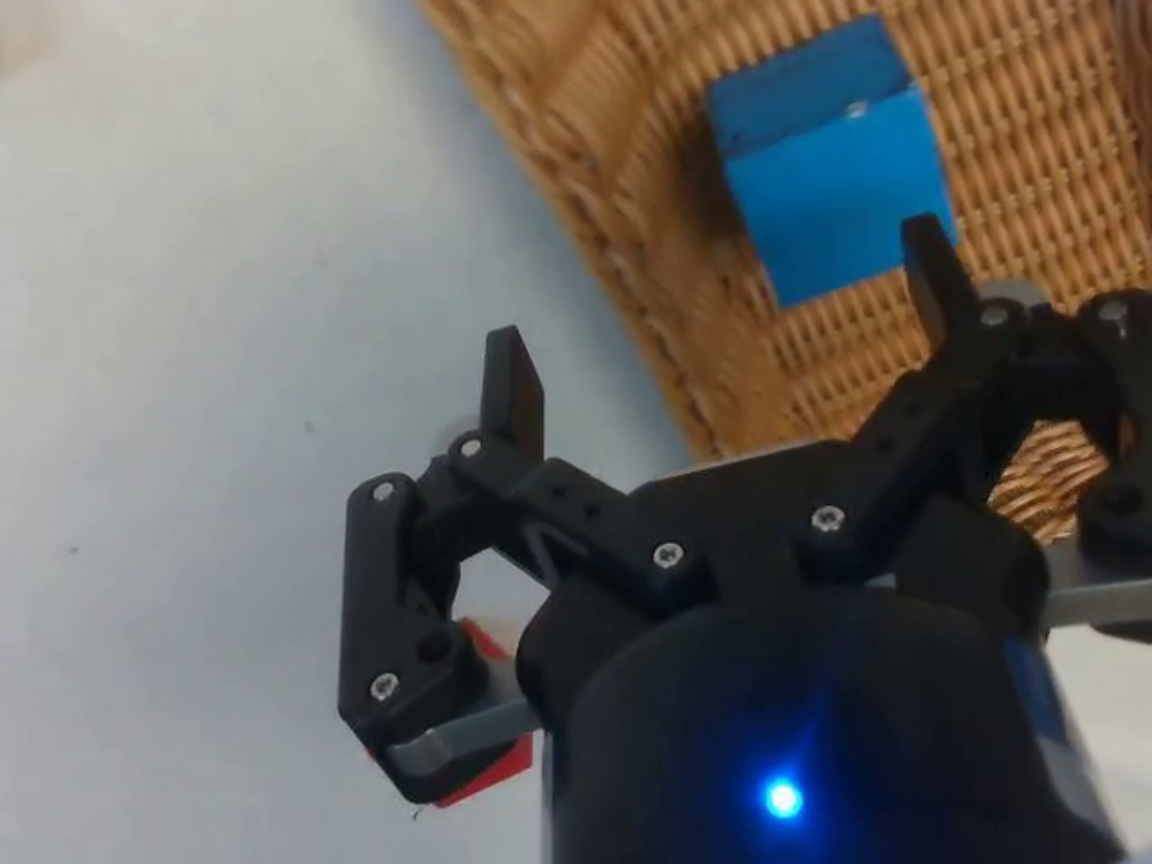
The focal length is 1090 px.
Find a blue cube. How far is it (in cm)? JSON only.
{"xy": [821, 126], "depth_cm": 27.2}
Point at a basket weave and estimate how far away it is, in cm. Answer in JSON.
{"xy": [589, 85], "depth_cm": 29.1}
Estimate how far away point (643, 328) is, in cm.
31.0
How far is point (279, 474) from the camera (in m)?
0.415
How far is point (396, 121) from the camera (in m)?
0.332
